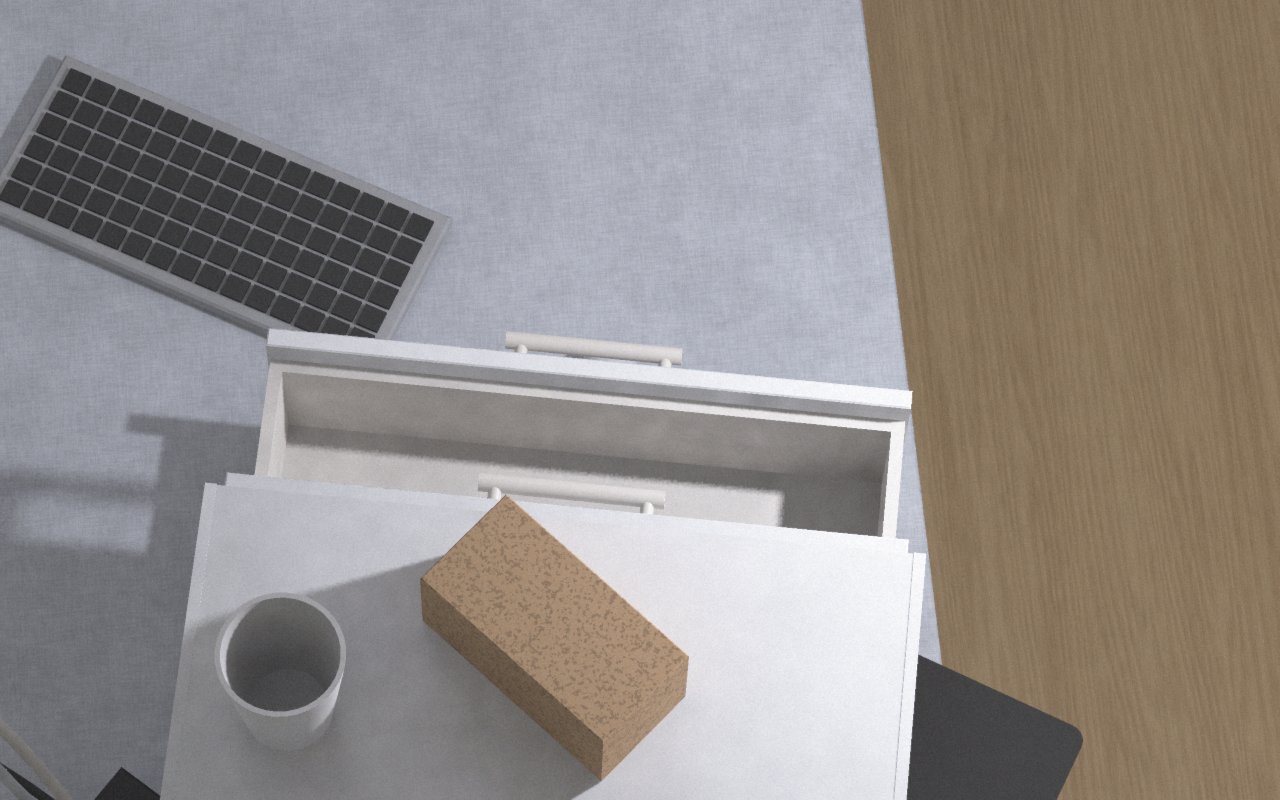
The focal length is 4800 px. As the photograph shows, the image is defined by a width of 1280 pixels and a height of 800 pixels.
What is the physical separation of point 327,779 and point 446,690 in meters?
0.085

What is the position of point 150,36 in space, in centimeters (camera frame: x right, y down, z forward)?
(-34.7, -25.8, 340.5)

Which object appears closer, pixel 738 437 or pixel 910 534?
pixel 738 437

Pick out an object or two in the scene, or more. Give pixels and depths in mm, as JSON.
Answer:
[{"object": "box", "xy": [554, 637], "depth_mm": 2655}]

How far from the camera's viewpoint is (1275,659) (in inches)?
164.44

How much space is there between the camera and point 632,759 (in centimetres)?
270.2

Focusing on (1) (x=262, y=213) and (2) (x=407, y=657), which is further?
(1) (x=262, y=213)

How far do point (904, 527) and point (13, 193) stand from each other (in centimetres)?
66.1

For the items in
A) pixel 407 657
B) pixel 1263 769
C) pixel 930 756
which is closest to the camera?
pixel 407 657

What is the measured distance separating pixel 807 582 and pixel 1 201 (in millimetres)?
838

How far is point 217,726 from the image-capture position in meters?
2.705

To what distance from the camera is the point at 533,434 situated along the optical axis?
9.851ft

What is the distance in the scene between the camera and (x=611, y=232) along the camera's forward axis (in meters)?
3.354

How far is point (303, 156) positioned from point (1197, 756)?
1.165 meters

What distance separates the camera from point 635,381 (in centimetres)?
292.9

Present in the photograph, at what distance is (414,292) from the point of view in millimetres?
3322

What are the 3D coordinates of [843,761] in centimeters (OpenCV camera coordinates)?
(11.5, 20.4, 270.4)

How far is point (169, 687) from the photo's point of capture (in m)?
3.220
